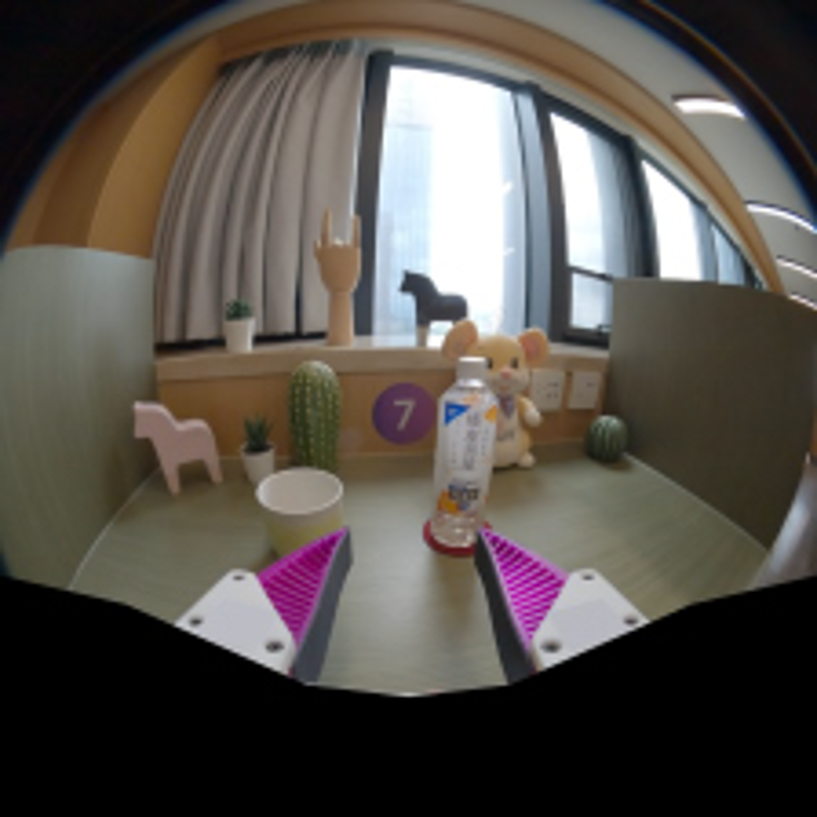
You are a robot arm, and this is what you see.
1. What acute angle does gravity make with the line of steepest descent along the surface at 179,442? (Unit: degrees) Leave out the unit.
0
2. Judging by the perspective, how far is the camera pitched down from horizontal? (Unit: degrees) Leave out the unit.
16
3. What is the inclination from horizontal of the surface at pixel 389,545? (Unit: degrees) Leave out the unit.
0
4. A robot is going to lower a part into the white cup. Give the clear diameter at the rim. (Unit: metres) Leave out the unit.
0.086
